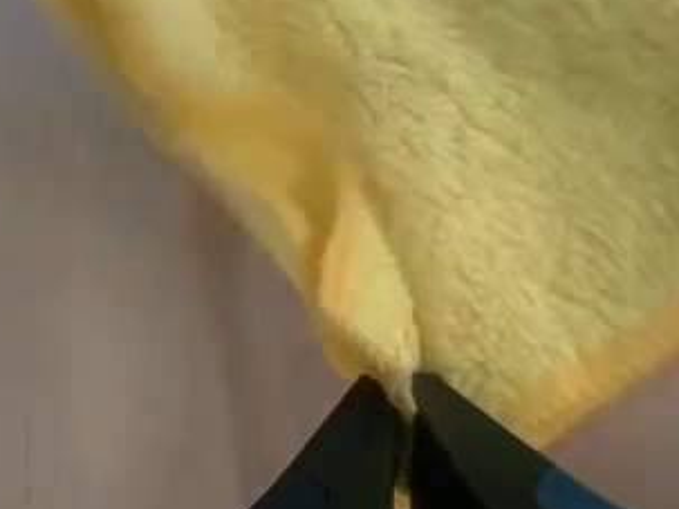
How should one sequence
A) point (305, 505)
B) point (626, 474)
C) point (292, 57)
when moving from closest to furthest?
point (305, 505) < point (626, 474) < point (292, 57)

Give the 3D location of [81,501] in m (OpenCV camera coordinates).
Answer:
(-0.053, 0.050, 0.145)

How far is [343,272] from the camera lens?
4.74 inches

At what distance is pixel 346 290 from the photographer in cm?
11.8

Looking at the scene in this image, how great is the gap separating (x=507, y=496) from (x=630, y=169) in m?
0.067

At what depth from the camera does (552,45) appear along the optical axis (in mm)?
126

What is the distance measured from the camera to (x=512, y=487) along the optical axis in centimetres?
6.9

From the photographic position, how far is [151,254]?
0.152 metres

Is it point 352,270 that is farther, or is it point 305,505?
point 352,270

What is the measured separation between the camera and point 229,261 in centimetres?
14.4

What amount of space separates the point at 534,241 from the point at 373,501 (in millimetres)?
62

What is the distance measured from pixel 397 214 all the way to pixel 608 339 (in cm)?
3.9

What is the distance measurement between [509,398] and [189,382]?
64 mm

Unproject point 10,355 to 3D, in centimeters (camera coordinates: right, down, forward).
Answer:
(-7.5, 2.3, 16.3)

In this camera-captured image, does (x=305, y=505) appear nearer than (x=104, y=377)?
Yes

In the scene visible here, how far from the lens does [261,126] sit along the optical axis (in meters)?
0.141

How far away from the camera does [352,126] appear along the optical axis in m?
0.133

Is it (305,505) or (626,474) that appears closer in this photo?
(305,505)

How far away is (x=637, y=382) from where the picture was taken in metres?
0.107

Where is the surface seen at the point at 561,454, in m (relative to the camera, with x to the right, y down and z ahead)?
(0.033, 0.030, 0.109)

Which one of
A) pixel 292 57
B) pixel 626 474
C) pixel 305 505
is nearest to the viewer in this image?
pixel 305 505

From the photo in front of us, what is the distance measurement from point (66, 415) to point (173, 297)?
35 millimetres

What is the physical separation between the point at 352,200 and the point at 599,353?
4.8 cm
